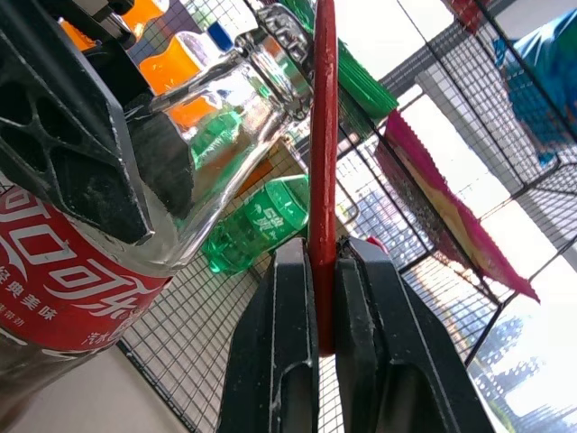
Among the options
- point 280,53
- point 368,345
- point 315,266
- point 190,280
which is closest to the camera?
point 368,345

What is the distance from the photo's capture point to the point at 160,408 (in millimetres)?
197

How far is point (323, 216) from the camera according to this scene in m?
0.084

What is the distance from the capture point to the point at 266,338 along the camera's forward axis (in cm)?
6.3

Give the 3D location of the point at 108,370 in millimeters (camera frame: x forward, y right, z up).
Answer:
(187, -93, -82)

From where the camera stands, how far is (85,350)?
4.23 inches

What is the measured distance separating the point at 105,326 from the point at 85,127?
63 millimetres

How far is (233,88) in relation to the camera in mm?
107

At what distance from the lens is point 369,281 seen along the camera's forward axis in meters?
0.073

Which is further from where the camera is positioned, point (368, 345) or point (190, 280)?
point (190, 280)

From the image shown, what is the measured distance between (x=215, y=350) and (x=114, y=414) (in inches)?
4.28

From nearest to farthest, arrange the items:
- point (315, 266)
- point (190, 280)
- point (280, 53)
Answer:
point (315, 266), point (280, 53), point (190, 280)

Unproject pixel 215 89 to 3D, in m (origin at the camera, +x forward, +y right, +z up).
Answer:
(0.106, -0.021, 0.038)

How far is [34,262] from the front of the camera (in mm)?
90

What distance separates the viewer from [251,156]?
0.358ft

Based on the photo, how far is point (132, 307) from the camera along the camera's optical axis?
0.107m

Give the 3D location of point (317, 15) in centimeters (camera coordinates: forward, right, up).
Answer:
(9.3, 0.9, 5.2)

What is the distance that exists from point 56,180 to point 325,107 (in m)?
0.062

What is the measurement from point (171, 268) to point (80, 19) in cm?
8.6

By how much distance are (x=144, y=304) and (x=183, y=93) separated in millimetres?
66

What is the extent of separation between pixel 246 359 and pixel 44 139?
0.193ft

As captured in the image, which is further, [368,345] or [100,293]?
[100,293]

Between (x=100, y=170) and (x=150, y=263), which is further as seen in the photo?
(x=150, y=263)
